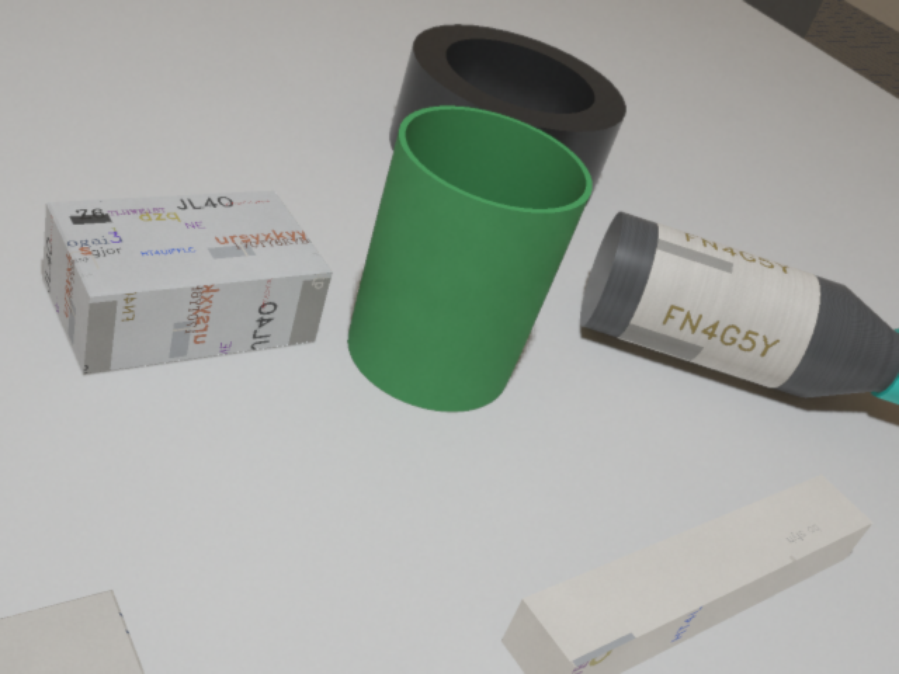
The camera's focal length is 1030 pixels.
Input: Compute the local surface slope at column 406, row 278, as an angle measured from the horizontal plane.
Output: 89°
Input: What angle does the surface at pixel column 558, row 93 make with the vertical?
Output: 0°
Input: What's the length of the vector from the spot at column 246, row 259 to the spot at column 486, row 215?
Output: 3 in
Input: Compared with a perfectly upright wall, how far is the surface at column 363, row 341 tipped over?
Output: 2°
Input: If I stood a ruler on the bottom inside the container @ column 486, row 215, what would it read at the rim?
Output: 3 in
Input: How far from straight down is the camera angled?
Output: 54°
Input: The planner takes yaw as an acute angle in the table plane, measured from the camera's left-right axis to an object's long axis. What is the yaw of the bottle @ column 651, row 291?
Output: 9°
